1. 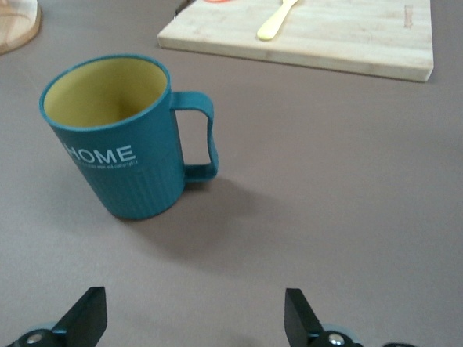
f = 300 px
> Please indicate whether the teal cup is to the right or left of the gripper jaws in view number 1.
Left.
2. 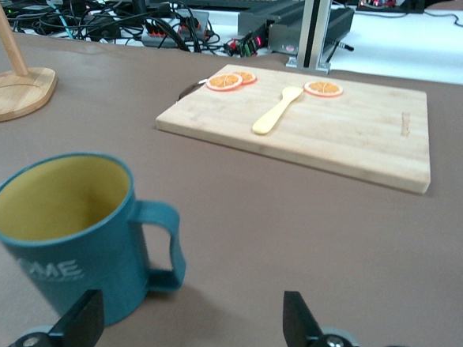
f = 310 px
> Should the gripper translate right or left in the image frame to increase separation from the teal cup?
Right.
